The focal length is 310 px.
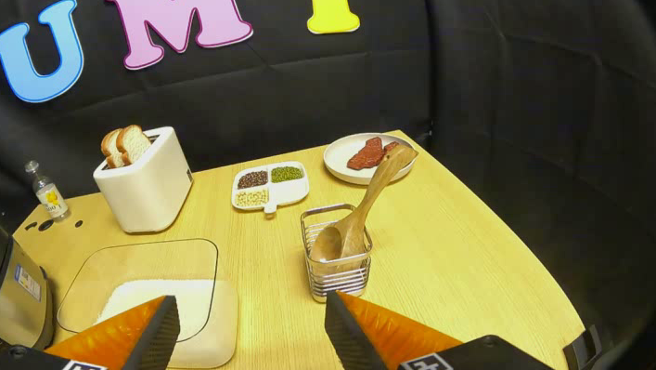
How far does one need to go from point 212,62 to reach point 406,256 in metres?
0.67

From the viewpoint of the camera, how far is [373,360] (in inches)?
3.40

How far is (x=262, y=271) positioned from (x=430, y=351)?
37.5cm

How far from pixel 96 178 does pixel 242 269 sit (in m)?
0.33

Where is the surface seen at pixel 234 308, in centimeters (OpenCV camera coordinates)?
(-11.0, 18.3, 34.2)

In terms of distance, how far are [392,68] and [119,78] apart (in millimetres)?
822

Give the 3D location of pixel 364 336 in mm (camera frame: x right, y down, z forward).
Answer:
(18, 67, 103)

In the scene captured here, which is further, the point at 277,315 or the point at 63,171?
the point at 63,171

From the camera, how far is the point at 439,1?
763 mm

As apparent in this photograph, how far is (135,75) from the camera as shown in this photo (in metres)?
0.60

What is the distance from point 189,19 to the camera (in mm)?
581

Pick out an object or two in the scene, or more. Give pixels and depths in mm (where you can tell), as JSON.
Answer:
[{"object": "wooden spoon", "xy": [361, 208], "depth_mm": 350}, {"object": "wire chopstick holder", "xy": [336, 264]}, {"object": "divided condiment tray", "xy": [269, 185], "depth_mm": 617}, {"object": "shallow rice dish", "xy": [198, 321]}]

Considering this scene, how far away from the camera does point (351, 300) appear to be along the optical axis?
0.14 m

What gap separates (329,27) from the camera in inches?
29.84

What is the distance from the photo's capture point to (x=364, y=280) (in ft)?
1.18

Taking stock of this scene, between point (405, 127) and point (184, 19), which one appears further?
point (405, 127)

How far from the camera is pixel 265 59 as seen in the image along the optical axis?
72.9cm

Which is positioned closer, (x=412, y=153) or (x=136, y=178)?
(x=412, y=153)
